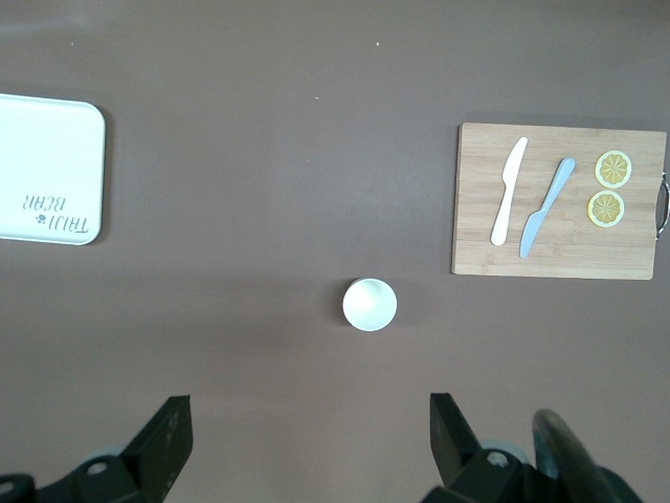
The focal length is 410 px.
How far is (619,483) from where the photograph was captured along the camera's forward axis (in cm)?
9.4

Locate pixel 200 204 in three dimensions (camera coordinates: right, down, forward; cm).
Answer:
(-21.8, -7.7, 64.4)

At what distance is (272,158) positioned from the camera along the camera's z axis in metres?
0.641

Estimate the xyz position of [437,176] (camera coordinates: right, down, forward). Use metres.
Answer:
(0.160, -0.123, 0.650)

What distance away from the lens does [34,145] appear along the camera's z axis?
625mm

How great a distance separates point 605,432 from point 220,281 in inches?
27.72

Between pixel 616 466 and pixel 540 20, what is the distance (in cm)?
76.0

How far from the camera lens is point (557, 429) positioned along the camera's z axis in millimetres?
123

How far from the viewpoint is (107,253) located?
64.5 centimetres

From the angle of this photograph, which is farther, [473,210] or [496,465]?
[473,210]

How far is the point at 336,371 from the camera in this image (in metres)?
0.671

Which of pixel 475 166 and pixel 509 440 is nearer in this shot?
pixel 475 166

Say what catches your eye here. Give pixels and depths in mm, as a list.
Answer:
- nearby cup (370, 303): 591 mm

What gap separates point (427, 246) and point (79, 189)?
0.561 metres

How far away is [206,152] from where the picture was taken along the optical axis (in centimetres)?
63.7

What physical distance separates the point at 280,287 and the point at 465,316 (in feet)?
1.013

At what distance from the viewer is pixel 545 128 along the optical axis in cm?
63.8

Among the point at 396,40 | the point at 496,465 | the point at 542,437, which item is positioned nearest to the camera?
the point at 496,465
